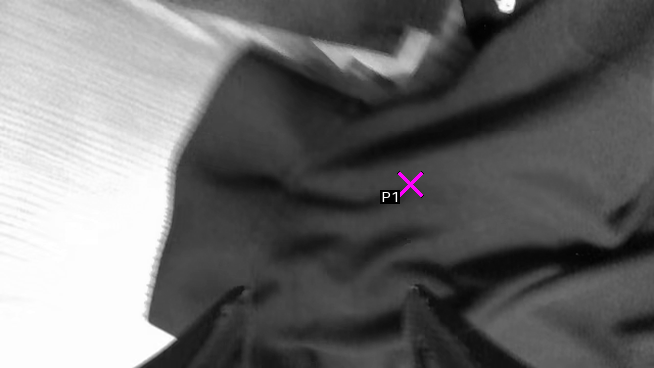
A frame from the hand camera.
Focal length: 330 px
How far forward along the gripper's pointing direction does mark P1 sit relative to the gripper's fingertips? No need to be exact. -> That'd be 121mm.
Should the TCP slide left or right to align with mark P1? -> Right, that's it.
